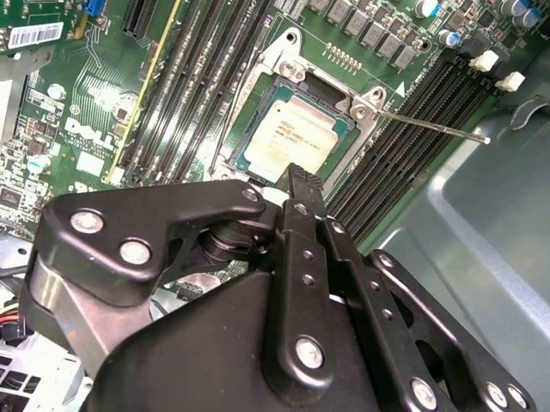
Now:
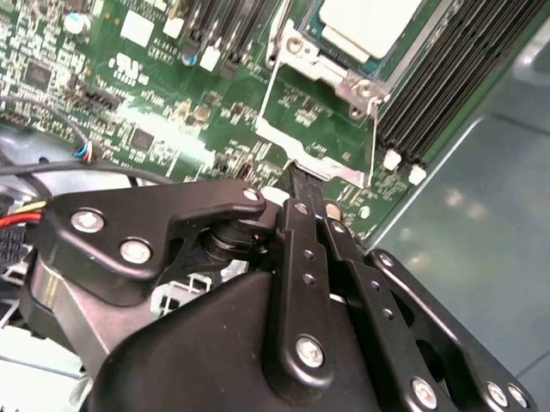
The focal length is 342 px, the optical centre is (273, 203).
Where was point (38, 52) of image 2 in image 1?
[8, 182]
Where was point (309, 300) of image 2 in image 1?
on the gripper
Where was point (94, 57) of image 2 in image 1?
[55, 185]
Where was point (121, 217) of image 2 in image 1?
on the gripper
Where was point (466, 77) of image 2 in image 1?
[385, 195]
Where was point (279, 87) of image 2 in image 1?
hidden
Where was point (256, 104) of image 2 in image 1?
hidden
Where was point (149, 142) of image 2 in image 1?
hidden
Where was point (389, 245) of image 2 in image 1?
hidden
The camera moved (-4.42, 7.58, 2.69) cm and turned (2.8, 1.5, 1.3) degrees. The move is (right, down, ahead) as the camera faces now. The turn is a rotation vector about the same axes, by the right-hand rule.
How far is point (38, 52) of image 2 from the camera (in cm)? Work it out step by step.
Match in image 1: (8, 182)
Lens distortion: small
With the camera's turn undone = (8, 182) rotated by (-2.8, -1.5, -1.3) degrees = (-6, 205)
Shift in y = 205 - 52 = 153 px
Pixels from centre = 205 - 203 = 2 px
Depth = (focal length × move down - pixels from centre × move ahead) / shift = (342 × 7.58 - 2 × 2.69) / 153 = (2592.36 - 5.38) / 153 = 2586.98 / 153 = 16.9 cm
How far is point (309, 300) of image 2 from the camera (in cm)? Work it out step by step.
Match in image 1: it moves with the camera, so can't triangulate
Depth ≈ 7.9 cm
